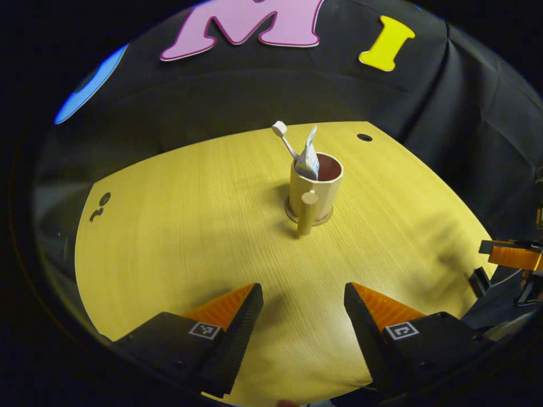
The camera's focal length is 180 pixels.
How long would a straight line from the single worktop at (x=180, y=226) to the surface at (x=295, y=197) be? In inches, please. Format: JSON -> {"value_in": 8.8}
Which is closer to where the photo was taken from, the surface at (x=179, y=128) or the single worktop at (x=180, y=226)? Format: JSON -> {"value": "single worktop at (x=180, y=226)"}
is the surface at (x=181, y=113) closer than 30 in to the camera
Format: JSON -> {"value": true}
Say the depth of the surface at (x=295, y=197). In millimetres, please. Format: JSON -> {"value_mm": 283}
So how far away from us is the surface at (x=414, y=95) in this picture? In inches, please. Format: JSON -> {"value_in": 16.5}
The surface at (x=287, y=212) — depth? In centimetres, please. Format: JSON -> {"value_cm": 32.6}
